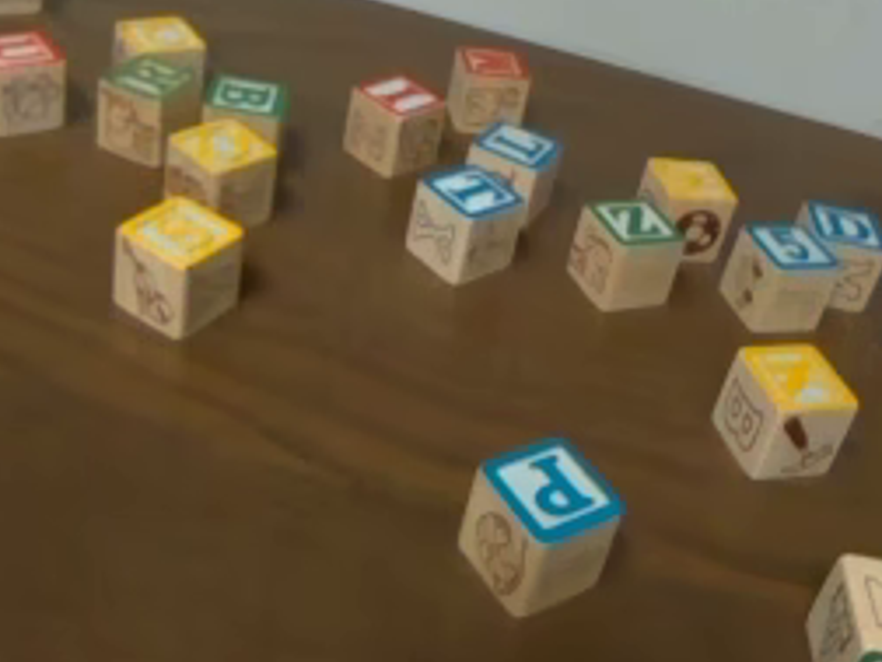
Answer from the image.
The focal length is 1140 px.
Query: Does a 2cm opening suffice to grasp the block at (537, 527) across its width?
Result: No.
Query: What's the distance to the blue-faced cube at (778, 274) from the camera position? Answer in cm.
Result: 41.5cm.
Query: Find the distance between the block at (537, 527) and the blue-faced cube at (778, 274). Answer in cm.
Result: 17.1cm.
